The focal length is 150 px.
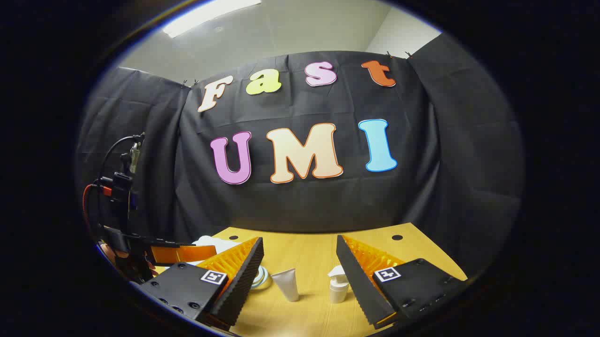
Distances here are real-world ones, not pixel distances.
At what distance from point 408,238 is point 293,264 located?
1.862ft

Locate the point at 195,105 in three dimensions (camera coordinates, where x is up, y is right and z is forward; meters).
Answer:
(0.583, -0.845, 0.904)

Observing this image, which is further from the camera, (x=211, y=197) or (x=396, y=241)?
(x=211, y=197)

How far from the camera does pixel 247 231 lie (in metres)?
0.866

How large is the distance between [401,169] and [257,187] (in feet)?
2.634

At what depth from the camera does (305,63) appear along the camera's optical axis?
845 millimetres

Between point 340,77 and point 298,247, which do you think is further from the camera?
point 340,77

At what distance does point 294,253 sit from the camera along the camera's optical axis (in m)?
0.606

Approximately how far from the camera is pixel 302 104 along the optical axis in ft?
2.677

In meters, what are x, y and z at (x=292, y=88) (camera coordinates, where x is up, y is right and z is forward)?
(0.588, -0.048, 0.842)

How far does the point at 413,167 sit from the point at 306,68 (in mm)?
1001

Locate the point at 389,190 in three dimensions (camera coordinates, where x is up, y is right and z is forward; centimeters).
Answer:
(-12.8, 47.9, 69.2)

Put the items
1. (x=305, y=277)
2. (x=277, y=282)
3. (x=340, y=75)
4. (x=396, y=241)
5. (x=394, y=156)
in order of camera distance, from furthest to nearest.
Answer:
(x=340, y=75) → (x=394, y=156) → (x=396, y=241) → (x=305, y=277) → (x=277, y=282)

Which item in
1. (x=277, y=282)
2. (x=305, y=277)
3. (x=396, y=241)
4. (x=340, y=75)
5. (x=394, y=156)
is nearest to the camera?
(x=277, y=282)

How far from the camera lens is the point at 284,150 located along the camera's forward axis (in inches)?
31.20

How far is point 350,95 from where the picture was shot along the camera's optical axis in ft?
2.505

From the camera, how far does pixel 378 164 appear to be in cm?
70.4

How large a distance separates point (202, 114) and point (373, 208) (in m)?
1.334

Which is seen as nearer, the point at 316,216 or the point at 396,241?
the point at 396,241

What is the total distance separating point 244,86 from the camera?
875mm

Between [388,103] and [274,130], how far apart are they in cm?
70.5

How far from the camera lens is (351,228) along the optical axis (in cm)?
74.5

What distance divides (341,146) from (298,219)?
1.662ft
